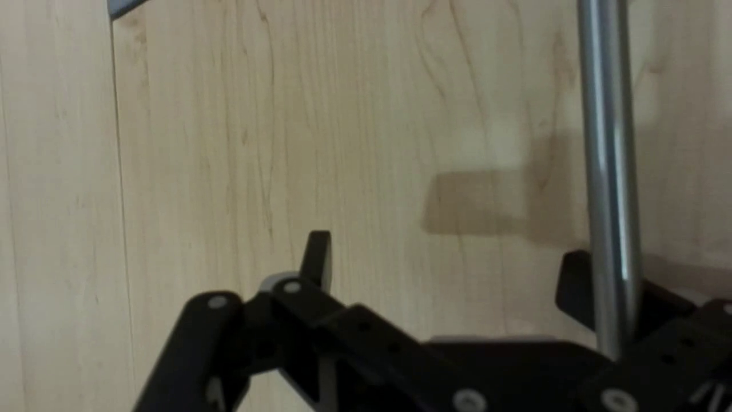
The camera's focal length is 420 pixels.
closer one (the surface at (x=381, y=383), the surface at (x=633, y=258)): The surface at (x=381, y=383).
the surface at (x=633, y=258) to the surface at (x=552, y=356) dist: 42 millimetres.
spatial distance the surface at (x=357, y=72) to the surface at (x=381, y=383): 149 millimetres.
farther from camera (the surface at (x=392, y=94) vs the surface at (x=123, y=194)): The surface at (x=123, y=194).
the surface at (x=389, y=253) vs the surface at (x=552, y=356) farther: The surface at (x=389, y=253).
